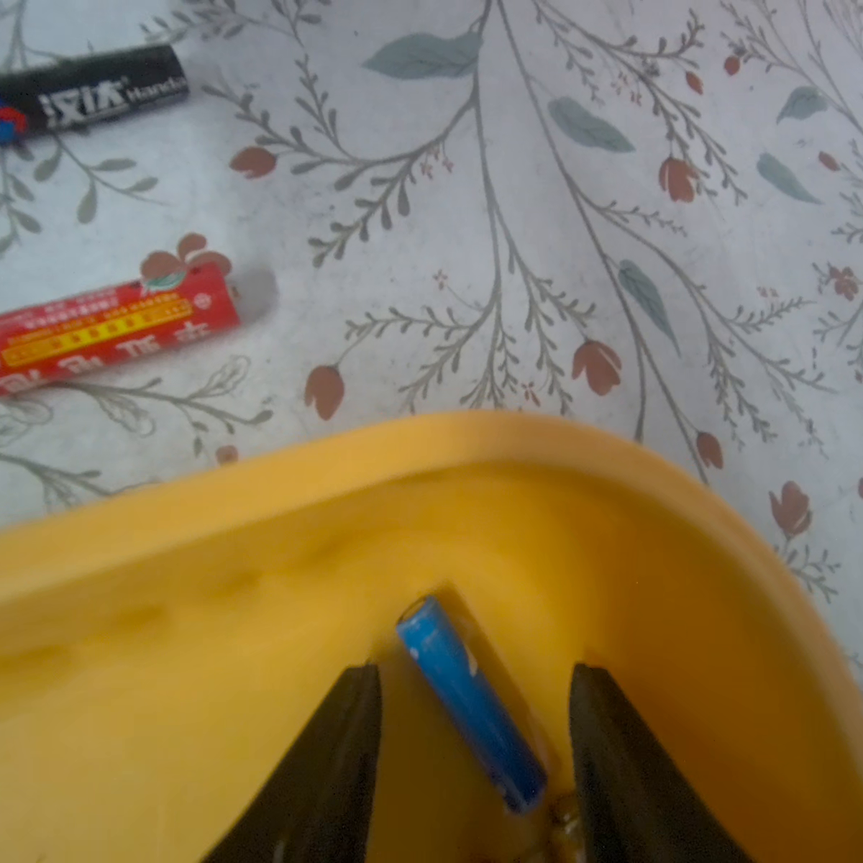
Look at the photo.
### left or right of the gripper, the dark thin cylindrical battery located at (93, 88)?
Left.

### By how much should the gripper move forward to bring its tips level with the dark thin cylindrical battery located at (93, 88)?
6.3 centimeters.

### Left/right offset of the blue battery located at (433, 642) with respect to the end effector?
0.9 centimeters left.

